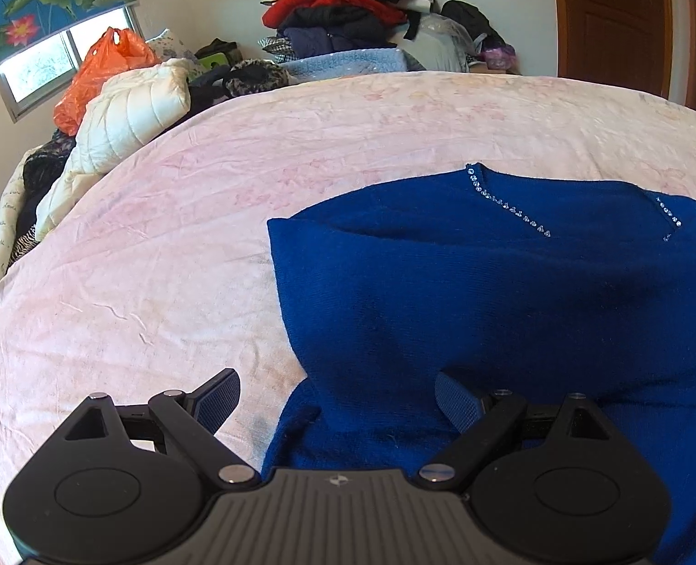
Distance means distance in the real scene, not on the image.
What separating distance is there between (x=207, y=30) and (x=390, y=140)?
9.152ft

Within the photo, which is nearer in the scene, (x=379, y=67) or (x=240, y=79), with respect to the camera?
(x=240, y=79)

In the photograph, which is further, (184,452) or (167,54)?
(167,54)

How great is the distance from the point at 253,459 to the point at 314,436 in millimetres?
35

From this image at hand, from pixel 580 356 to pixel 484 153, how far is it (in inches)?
9.01

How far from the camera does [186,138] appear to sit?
493 millimetres

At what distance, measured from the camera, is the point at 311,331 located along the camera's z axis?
0.18 m

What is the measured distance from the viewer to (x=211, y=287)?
23.8cm

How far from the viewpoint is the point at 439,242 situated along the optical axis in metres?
0.22

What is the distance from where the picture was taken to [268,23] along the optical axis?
58.14 inches

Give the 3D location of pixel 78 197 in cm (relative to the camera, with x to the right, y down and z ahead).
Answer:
(-55.0, -18.0, 52.2)

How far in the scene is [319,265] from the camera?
203mm

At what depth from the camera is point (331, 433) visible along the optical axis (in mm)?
149

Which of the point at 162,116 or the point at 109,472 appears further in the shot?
the point at 162,116

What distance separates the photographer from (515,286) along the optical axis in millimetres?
161

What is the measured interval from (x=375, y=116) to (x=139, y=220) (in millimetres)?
318

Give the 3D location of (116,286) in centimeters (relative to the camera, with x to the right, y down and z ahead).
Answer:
(-21.4, 0.3, 26.4)

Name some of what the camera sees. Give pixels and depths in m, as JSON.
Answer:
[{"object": "pink bed", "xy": [205, 261], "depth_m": 0.259}]
